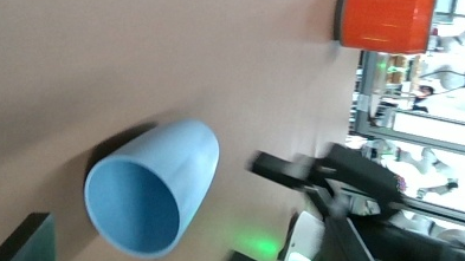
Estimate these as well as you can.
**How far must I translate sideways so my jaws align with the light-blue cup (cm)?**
The left/right displacement of the light-blue cup relative to the tool tip is 4.9 centimetres left.

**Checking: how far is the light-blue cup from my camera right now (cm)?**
The light-blue cup has a depth from the camera of 36.8 centimetres.

